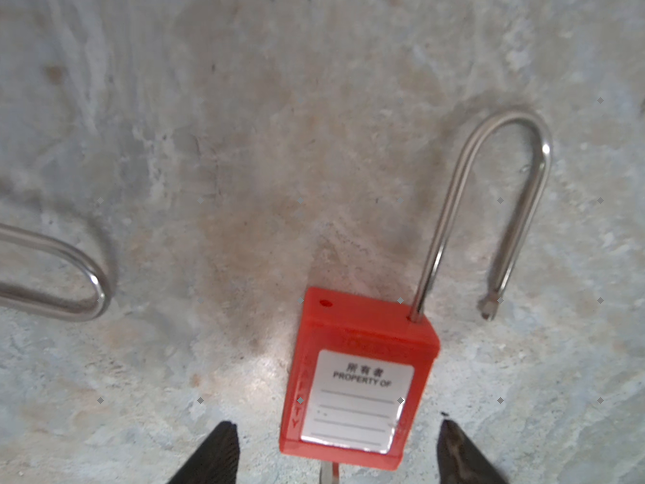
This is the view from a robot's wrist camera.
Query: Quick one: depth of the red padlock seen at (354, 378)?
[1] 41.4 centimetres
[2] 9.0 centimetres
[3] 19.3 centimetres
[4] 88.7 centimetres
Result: 2
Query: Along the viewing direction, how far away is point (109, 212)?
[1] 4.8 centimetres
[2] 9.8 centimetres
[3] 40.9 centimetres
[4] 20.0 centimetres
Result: 2
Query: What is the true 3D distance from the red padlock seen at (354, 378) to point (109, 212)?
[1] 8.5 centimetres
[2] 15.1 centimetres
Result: 1
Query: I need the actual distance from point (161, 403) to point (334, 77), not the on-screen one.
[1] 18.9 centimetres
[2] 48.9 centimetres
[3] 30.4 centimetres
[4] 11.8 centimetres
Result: 4
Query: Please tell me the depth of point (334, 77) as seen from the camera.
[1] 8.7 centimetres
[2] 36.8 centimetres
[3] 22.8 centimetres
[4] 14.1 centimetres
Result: 1
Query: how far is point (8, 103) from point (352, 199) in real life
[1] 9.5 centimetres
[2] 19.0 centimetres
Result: 1
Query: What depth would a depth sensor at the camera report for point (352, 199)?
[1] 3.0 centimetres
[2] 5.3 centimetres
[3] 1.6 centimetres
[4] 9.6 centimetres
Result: 4
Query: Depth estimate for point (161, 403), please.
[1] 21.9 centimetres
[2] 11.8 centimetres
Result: 2
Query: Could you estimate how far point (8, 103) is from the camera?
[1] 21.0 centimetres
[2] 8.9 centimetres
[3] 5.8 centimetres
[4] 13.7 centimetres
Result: 2
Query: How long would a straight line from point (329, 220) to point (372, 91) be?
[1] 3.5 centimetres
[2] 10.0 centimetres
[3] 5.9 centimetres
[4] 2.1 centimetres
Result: 1
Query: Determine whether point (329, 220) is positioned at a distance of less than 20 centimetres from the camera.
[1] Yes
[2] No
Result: 1
